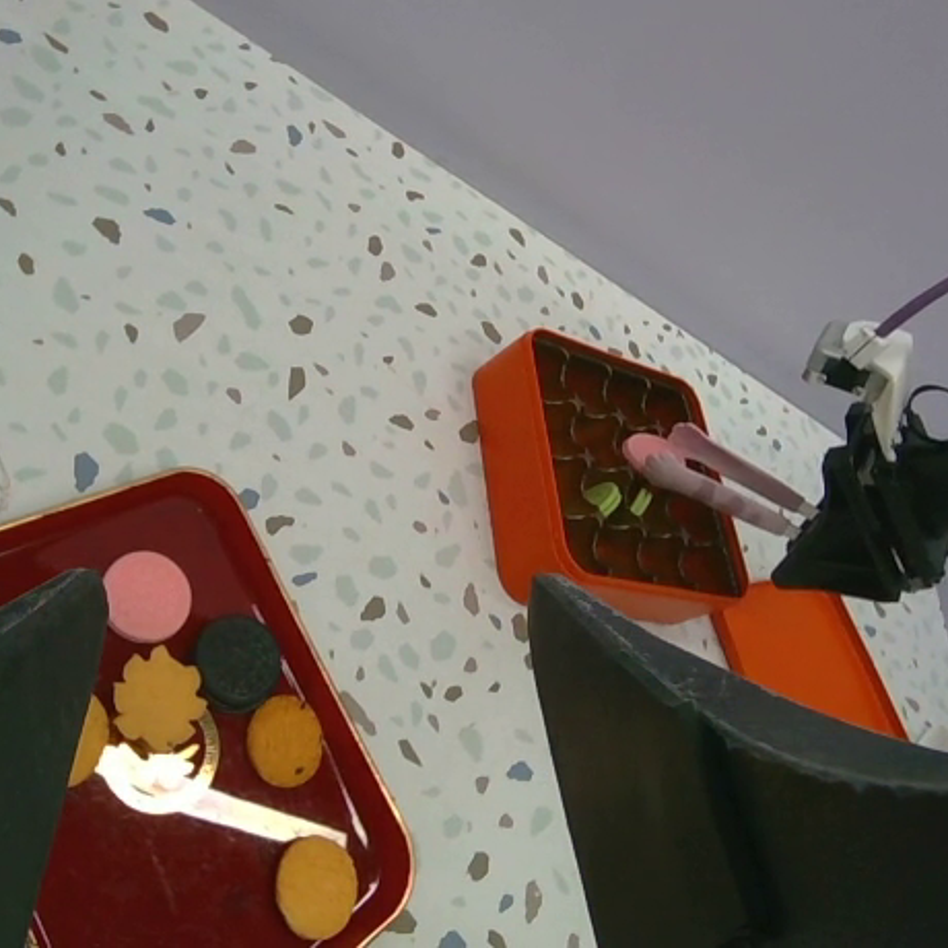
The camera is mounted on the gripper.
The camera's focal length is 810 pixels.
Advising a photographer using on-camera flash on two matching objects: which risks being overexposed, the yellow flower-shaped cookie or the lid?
The yellow flower-shaped cookie
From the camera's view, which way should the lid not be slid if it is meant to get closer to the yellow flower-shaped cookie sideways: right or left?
Right
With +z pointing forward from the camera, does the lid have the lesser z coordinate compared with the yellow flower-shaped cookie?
No
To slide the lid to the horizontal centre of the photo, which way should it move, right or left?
Left
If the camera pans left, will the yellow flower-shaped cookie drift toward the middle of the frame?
Yes
